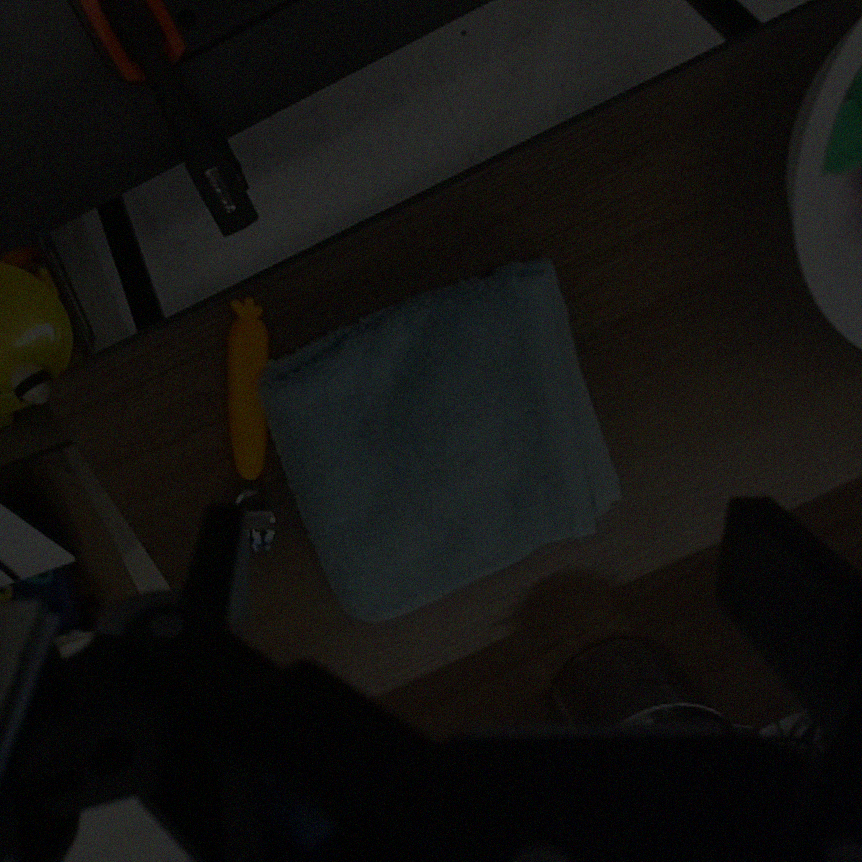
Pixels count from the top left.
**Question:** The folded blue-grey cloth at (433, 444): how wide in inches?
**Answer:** 6 inches

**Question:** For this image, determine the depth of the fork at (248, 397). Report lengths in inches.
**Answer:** 17 inches

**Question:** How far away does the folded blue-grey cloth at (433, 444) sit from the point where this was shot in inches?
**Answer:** 18 inches

